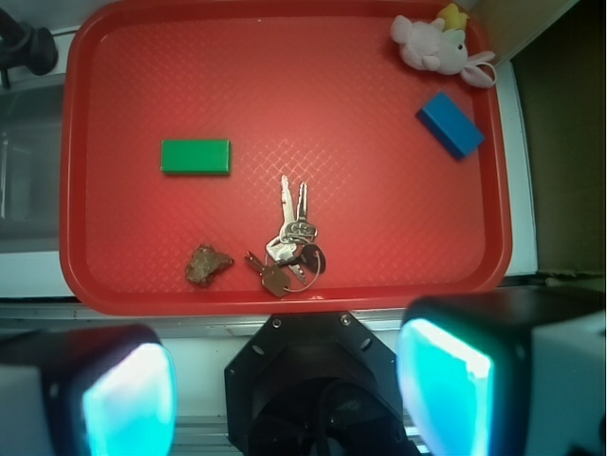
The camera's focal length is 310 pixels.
* **point (x=102, y=189) depth value:** 28.7 centimetres.
* **extra depth of the red tray @ (x=284, y=58) over the small brown rock @ (x=208, y=264):** 3.9 centimetres.
* **the blue block @ (x=451, y=124) z-depth:** 28.3 centimetres.
* **the pink plush toy @ (x=434, y=43) depth (from camera):** 26.5 centimetres.
* **measured distance the red tray @ (x=284, y=58) to the blue block @ (x=451, y=124):** 17.1 centimetres.
